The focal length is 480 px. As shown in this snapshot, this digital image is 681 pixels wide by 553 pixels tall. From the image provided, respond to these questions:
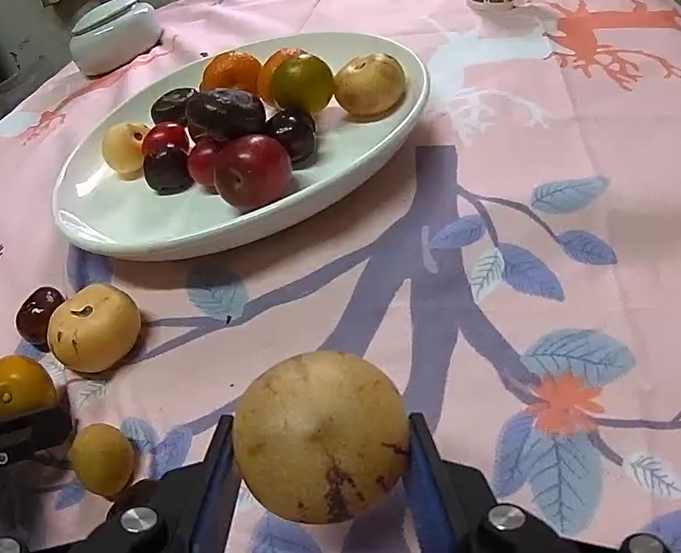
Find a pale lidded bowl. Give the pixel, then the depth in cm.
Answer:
(115, 35), 54.3 cm

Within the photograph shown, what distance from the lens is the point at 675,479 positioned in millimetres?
116

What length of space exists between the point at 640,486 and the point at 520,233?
120 millimetres

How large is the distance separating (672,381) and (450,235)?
0.113m

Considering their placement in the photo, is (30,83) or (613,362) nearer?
(613,362)

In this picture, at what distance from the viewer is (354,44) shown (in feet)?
1.103

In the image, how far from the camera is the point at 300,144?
0.260 m

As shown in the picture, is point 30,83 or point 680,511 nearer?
point 680,511

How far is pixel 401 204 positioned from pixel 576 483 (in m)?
0.155

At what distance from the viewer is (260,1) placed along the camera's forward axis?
59.6 centimetres

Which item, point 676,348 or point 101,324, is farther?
point 101,324

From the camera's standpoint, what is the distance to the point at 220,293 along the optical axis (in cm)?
22.5

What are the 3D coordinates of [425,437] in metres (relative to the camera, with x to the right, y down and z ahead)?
(0.020, 0.037, 0.104)

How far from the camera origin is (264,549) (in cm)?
13.8

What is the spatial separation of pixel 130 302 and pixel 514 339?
0.552 feet

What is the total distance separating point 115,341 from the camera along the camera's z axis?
196mm

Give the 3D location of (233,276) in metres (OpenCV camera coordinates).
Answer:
(-0.052, 0.000, 0.230)

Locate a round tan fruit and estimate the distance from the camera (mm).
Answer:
(321,437), 98 mm

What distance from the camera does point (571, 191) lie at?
0.206m
